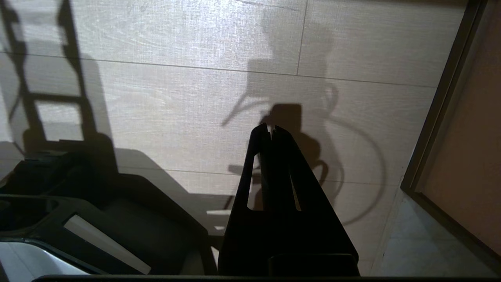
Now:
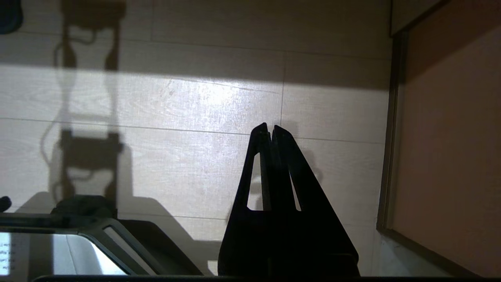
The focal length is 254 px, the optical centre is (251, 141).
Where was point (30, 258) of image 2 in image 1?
out of view
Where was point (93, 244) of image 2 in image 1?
[45, 250]
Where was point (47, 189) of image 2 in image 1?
[9, 139]
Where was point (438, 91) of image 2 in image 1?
out of view
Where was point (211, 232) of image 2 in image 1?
[209, 187]
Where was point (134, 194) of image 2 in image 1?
[115, 145]
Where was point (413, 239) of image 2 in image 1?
[449, 212]
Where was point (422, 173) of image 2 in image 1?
[486, 140]
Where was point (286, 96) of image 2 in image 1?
[310, 15]
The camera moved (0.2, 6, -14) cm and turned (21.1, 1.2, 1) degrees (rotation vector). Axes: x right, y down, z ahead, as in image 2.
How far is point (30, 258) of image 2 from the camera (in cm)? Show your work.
In image 1: out of view, so can't triangulate
Depth by eye ≈ 32.9 cm
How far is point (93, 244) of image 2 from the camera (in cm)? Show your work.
In image 1: (45, 250)
Lens distortion: small
Corrected for the turn = (45, 250) rotated by (-21.1, -1.2, -1) degrees = (-23, 399)
Shift in y = 399 - 244 = 155 px
Pixels from centre = 399 - 141 = 258 px
Depth = (focal length × move down - pixels from centre × move ahead) / shift = (254 × 6 - 258 × (-14)) / 155 = (1524 - (-3612)) / 155 = 5136 / 155 = 33.1 cm
